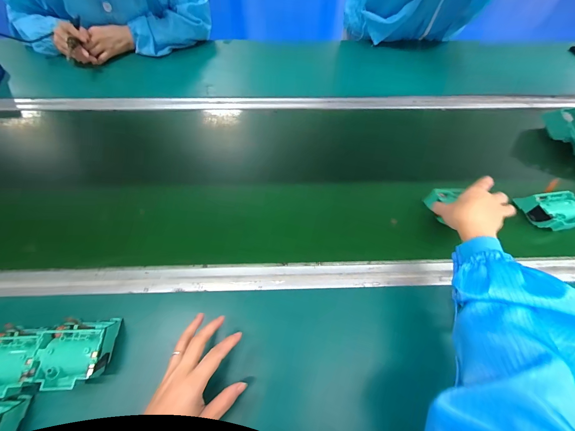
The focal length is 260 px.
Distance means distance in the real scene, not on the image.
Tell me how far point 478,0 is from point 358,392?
0.983 meters

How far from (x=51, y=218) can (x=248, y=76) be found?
2.944ft

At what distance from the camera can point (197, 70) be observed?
844 mm

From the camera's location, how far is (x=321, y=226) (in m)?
0.889

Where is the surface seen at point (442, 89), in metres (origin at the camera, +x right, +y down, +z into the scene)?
(0.445, -0.362, 0.752)

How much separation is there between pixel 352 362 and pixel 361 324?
2.71 inches

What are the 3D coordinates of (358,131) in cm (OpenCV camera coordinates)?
(22.3, -26.4, 82.0)

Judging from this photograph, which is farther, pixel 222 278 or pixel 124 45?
pixel 124 45

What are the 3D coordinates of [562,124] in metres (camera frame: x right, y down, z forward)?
(0.613, -0.204, 0.585)

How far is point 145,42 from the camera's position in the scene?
0.720 m

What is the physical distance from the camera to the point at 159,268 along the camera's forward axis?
0.431 meters

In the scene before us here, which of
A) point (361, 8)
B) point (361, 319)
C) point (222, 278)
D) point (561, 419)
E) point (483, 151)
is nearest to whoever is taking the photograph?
point (561, 419)

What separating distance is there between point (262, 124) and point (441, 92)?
20.59 inches

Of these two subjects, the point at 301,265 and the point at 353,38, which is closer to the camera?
the point at 301,265

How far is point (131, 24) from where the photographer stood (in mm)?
708

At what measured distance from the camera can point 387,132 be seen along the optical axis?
2.656 ft

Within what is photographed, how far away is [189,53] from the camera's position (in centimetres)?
80.9

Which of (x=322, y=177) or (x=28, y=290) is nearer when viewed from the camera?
(x=28, y=290)

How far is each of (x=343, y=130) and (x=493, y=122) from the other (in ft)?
1.241

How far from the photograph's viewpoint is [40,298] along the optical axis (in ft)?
1.364

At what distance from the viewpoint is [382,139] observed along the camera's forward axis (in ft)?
2.696

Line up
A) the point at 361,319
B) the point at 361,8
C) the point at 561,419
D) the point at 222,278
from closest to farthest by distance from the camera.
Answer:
1. the point at 561,419
2. the point at 222,278
3. the point at 361,319
4. the point at 361,8

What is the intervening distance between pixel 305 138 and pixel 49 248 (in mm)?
1171
